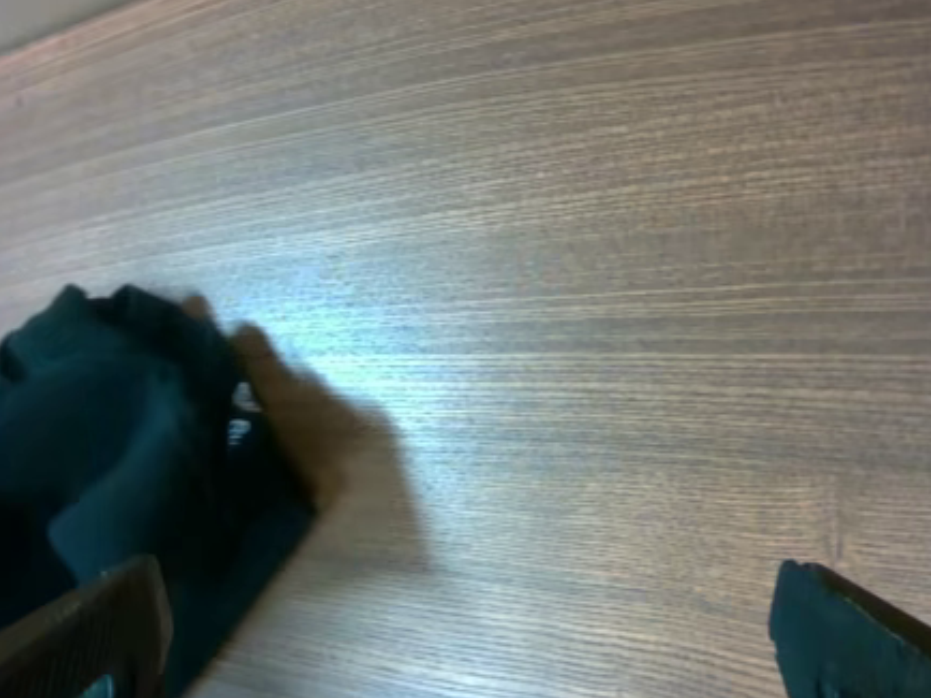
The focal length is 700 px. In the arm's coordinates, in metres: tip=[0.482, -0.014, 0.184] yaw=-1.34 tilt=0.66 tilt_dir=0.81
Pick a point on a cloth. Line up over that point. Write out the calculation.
Cloth: at (116, 460)
Spot straight below the gripper: (679, 475)
Error right in the image: about -0.249 m
Error up in the image: about 0.001 m
Image right, in the arm's axes = (cos(yaw), sin(yaw)) = (cos(-1.34), sin(-1.34)) = (0.229, -0.973)
Image up, in the arm's axes = (-sin(yaw), cos(yaw)) = (0.973, 0.229)
Move = error right * image right + error up * image up = -0.249 * (0.229, -0.973) + 0.001 * (0.973, 0.229) = (-0.056, 0.243) m
Goal = tip + move = (0.482, -0.014) + (-0.056, 0.243) = (0.426, 0.229) m
Length of the move = sqrt((-0.056)^2 + 0.243^2) = 0.249 m
Lined up to begin with (within 0.02 m)? 0.249 >= 0.02, so no
